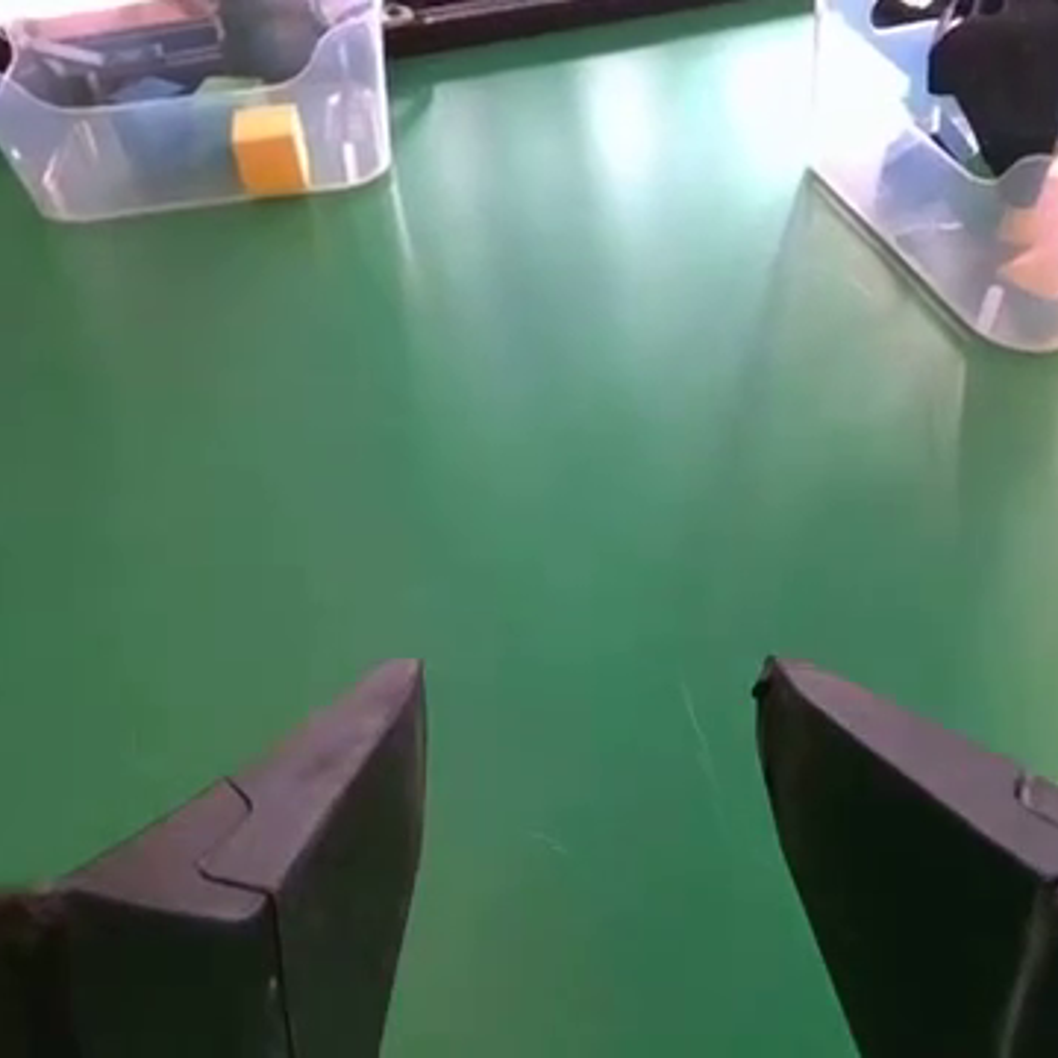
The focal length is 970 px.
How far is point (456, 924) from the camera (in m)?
0.242
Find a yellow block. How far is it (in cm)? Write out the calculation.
Location: (265, 133)
Edges: (270, 107), (270, 192)
Apparent size = 192 - 107 = 85 px
True size ≈ 4.1 cm
Distance from the camera = focal length × true size / apparent size = 970 × 4.1 / 85 = 46.8 cm
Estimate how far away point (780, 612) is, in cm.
30.4
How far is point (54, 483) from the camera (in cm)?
35.9
